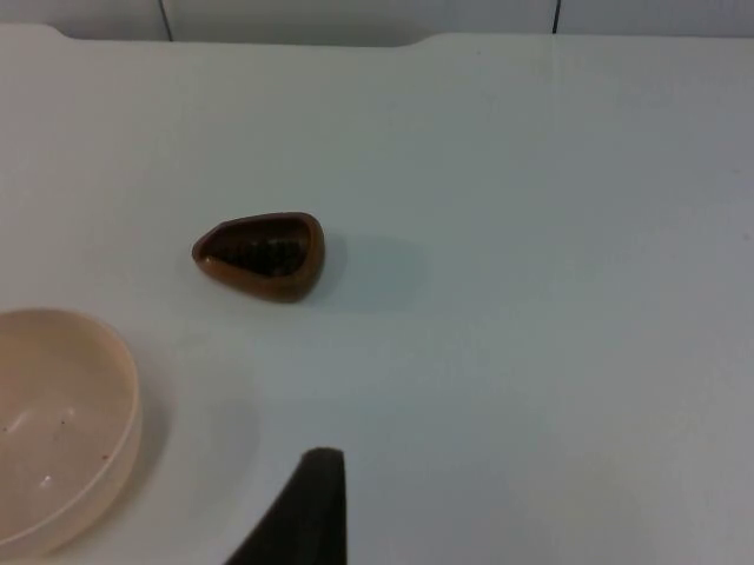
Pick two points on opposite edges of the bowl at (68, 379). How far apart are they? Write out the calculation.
Physical span ≈ 12.5 cm
Edge pixels: (70, 312), (70, 538)
Span in the image = 538 − 312 = 226 px
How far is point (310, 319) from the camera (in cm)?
49.6
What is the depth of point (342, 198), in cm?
57.6
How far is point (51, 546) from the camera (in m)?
0.371
